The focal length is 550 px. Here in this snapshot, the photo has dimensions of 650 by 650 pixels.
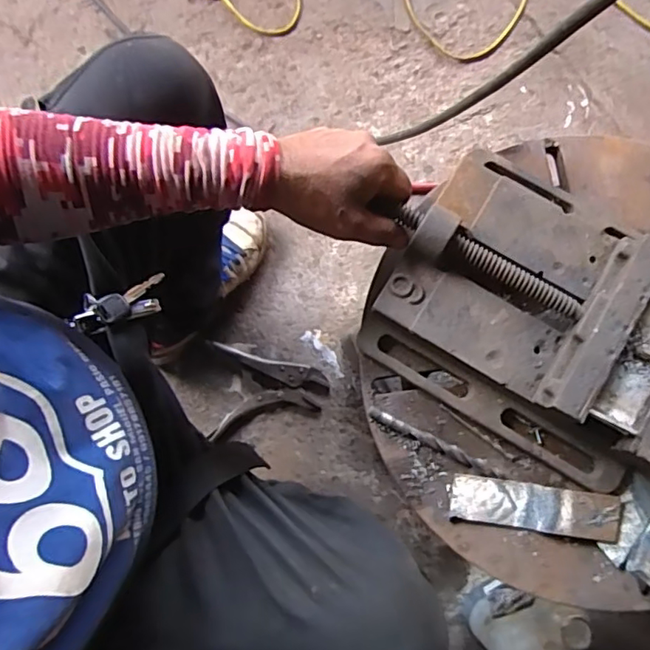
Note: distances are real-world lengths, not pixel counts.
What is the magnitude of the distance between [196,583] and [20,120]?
0.354m

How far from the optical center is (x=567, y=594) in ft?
1.432

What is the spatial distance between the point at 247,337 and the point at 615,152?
580mm

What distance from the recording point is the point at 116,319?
48.8cm

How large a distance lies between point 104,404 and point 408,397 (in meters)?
0.236

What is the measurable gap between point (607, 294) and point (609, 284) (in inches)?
0.49

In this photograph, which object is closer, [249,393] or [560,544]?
[560,544]

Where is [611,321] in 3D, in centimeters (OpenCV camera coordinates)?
(20.8, -0.2, 40.1)

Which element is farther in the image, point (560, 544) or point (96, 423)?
point (560, 544)

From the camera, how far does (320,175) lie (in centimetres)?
39.0

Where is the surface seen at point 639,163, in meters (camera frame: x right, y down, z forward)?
(0.278, -0.143, 0.490)

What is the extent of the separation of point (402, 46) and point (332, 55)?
0.124 m

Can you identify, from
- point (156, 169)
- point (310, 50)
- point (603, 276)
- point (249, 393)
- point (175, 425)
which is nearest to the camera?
point (156, 169)

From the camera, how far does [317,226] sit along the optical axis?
0.404 metres

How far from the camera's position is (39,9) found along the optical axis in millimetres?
1008

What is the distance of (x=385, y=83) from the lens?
954 millimetres

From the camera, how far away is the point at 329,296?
89.8 cm

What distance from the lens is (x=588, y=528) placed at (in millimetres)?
434

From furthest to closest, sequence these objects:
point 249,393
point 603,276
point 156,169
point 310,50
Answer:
1. point 310,50
2. point 249,393
3. point 603,276
4. point 156,169

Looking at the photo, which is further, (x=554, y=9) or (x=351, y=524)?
(x=554, y=9)

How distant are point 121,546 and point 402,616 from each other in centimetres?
19.5

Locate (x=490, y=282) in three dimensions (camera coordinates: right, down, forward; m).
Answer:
(0.130, -0.033, 0.433)

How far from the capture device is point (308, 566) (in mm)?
414
